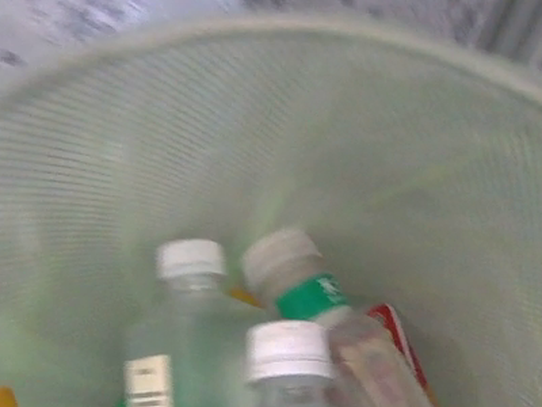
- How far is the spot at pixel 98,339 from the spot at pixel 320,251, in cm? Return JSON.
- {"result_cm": 11.6}
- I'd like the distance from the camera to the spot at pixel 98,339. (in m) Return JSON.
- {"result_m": 0.250}
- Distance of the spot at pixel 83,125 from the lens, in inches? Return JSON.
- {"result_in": 7.0}
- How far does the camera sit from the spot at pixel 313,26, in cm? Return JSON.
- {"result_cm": 17.3}
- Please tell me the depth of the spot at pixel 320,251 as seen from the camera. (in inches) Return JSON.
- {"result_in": 10.7}
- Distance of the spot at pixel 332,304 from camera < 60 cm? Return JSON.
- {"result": true}
